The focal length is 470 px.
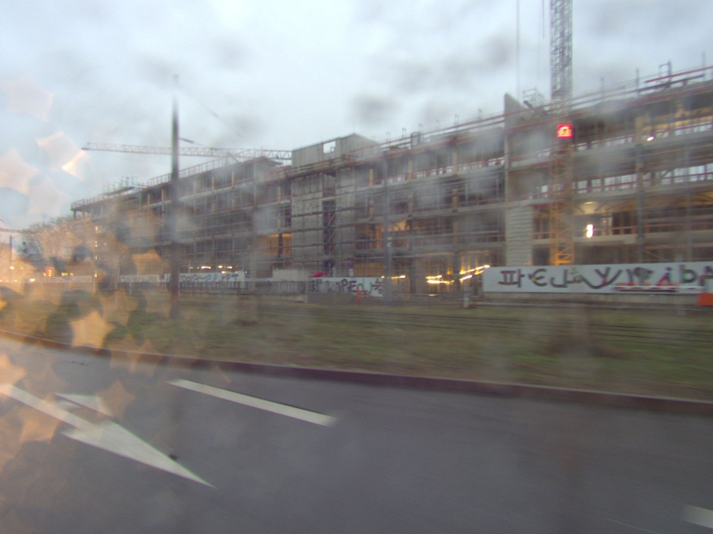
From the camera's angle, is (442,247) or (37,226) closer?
(37,226)

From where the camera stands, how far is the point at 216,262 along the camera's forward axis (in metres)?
75.1

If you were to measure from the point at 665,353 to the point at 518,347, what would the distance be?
3053mm

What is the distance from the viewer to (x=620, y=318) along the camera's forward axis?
68.4ft

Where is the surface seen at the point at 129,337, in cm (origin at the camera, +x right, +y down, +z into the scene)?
(-551, 166, 1102)

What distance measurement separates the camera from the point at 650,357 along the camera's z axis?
9050 mm

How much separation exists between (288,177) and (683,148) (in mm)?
44222

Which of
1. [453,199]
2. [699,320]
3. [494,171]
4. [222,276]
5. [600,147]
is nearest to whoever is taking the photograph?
[600,147]

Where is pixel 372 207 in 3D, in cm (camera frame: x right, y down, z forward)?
(180, -671, 5411)

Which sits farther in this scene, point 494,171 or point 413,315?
point 494,171

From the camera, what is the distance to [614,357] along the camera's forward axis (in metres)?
8.61

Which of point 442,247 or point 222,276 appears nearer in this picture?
point 442,247

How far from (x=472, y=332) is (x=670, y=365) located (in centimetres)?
637

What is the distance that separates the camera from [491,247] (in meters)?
47.1

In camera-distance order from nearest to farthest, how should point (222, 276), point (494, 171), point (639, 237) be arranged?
point (639, 237), point (494, 171), point (222, 276)

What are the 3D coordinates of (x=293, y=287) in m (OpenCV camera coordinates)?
(-7.61, 2.38, 55.60)

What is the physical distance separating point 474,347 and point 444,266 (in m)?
49.1

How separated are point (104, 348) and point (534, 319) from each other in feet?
54.1

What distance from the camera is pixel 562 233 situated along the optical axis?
4349cm

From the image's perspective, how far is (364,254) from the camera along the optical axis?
56564 millimetres

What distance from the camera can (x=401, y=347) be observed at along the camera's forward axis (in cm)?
1079

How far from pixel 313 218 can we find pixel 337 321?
44.6 m

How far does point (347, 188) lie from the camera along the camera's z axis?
192ft
